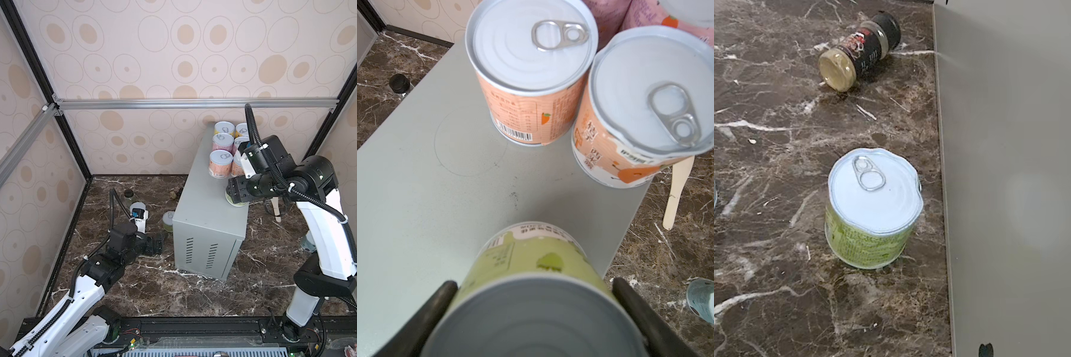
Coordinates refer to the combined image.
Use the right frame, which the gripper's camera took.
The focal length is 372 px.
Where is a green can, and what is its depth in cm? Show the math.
Position in the image: (872, 204)
Edges: (827, 205), (922, 211)
Apparent span = sqrt((922 - 827)**2 + (211 - 205)**2) = 95 px
True span ~ 7.1 cm
Distance from the camera = focal length * true span / apparent span = 372 * 7.1 / 95 = 27.8 cm
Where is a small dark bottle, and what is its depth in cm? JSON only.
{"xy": [861, 52], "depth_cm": 39.5}
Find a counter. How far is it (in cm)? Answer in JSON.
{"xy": [881, 345], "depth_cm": 29.5}
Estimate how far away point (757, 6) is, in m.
0.431
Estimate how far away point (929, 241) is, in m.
0.351
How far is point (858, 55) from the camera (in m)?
0.391
